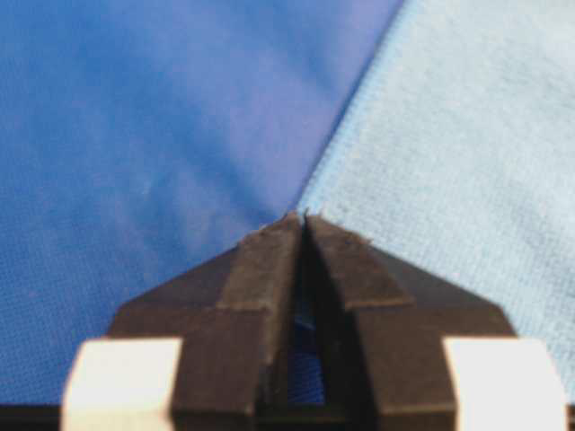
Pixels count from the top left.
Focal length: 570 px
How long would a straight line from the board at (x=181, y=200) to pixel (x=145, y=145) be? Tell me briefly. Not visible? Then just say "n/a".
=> n/a
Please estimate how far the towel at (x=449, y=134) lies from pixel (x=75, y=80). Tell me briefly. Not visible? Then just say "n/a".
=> I'd say 0.115 m.
